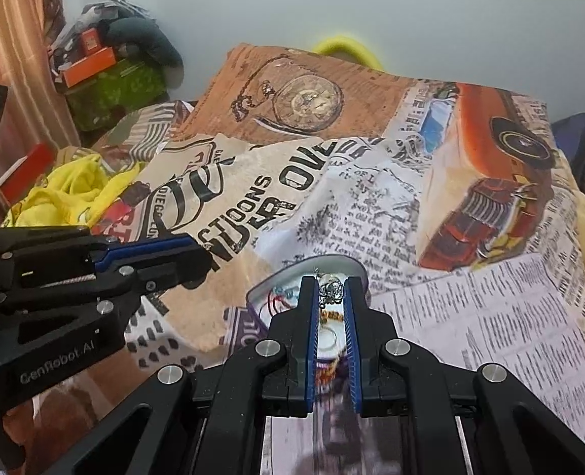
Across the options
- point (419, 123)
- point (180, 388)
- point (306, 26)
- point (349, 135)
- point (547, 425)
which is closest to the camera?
point (547, 425)

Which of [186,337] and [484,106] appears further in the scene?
[484,106]

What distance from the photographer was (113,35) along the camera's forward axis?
111.0 centimetres

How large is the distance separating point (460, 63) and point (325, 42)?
0.596 meters

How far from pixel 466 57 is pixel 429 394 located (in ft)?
4.639

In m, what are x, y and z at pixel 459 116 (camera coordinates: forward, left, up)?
(0.534, -0.336, 0.242)

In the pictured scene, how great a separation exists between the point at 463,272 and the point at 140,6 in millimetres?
1935

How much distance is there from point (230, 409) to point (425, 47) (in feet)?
4.616

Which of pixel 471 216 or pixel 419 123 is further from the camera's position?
pixel 419 123

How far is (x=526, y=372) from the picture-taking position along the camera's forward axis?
0.580 feet

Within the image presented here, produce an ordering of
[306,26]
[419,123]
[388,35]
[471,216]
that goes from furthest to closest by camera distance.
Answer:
[306,26] → [388,35] → [419,123] → [471,216]

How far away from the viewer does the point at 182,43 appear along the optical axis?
1376 mm

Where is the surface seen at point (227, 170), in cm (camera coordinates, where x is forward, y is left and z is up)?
(38.9, 8.4, 8.4)

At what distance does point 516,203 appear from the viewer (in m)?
0.311

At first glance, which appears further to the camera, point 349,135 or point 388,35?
point 388,35

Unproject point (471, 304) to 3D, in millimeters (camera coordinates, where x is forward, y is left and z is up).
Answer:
(237, -154, -62)

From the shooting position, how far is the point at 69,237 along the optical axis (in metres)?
0.139

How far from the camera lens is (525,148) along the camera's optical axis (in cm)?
44.5

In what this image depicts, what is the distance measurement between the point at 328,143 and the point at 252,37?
1.231 metres

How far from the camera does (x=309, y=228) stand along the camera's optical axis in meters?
0.313

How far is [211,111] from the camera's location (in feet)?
1.943

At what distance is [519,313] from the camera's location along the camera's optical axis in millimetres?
214

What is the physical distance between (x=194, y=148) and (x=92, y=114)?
128.4cm
